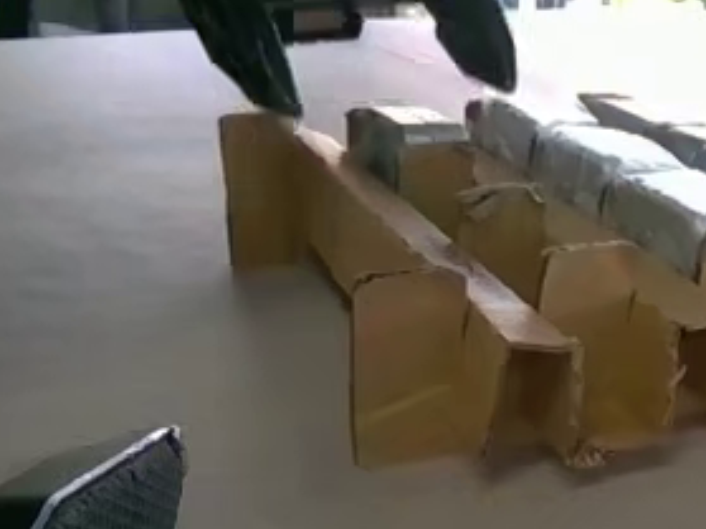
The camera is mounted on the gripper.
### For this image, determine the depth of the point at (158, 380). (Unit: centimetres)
27.4 cm

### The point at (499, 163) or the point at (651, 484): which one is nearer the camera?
the point at (651, 484)

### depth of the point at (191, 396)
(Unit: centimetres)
26.6 cm

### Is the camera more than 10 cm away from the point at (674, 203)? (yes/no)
yes

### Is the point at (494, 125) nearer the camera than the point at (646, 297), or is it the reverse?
the point at (646, 297)

